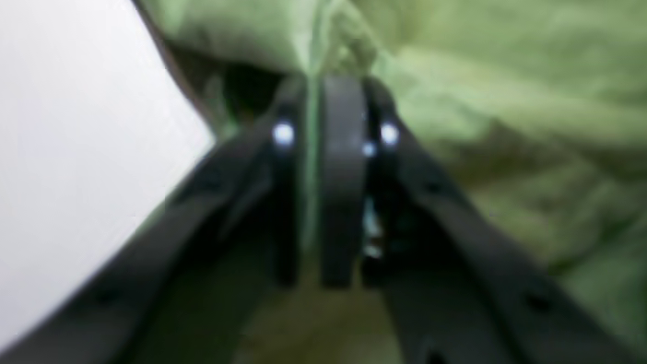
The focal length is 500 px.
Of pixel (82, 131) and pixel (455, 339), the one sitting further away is pixel (82, 131).
